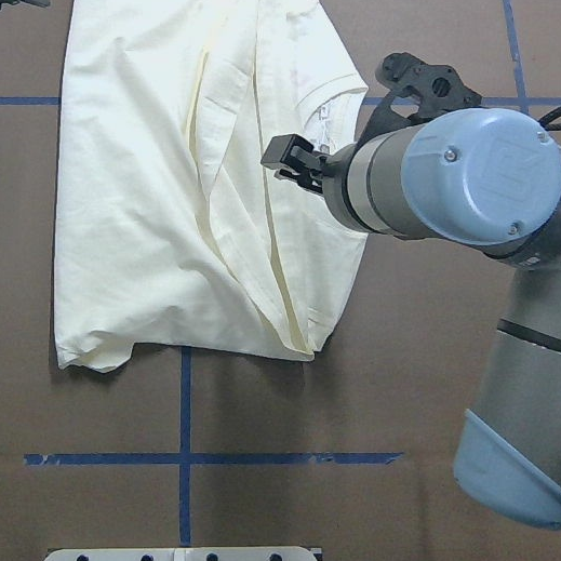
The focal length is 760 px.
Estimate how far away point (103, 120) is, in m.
0.87
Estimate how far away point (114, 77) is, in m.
0.90
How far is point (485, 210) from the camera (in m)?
0.41
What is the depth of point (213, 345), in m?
0.80
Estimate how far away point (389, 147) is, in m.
0.50
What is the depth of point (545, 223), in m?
0.42
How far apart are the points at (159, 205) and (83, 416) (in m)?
0.23
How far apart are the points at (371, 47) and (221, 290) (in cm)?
36.5
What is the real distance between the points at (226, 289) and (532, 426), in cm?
38.5
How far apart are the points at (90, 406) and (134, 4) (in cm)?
47.3
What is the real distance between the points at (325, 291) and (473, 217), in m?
0.41
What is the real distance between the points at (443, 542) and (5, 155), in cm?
61.5
